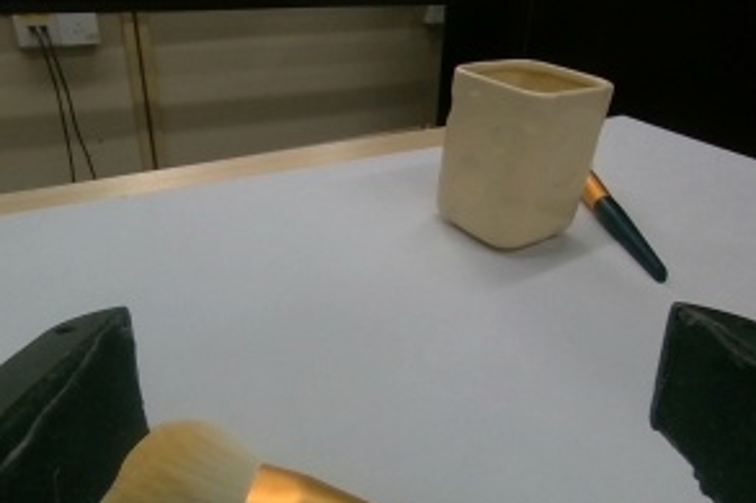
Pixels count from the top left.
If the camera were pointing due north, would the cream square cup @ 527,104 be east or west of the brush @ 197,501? east
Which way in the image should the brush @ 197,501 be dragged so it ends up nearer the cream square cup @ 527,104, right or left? right
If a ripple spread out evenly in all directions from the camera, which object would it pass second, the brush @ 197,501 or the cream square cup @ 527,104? the cream square cup
